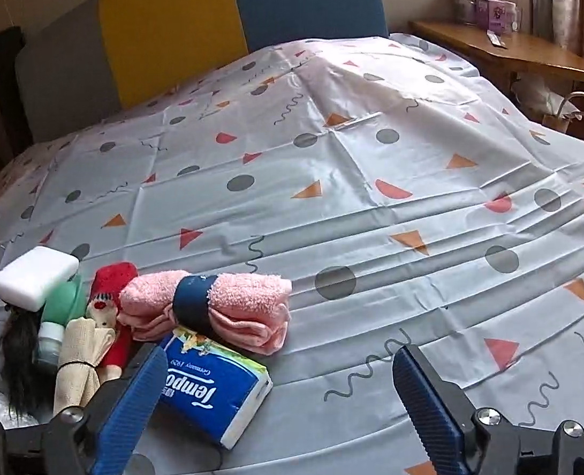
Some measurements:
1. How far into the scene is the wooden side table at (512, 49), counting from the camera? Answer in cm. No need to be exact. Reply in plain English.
It's roughly 62 centimetres from the lens.
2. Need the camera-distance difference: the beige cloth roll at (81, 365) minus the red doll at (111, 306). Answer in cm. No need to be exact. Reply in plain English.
That's about -5 centimetres.
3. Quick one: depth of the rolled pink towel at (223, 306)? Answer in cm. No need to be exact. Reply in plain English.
Roughly 20 centimetres.
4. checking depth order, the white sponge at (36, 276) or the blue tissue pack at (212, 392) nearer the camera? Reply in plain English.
That would be the blue tissue pack.
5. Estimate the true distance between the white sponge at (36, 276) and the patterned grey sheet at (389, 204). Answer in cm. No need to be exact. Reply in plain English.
It comes to 33 centimetres.
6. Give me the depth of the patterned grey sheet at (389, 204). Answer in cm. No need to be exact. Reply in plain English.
Around 29 centimetres.
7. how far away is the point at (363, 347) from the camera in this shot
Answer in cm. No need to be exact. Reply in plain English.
20 centimetres.
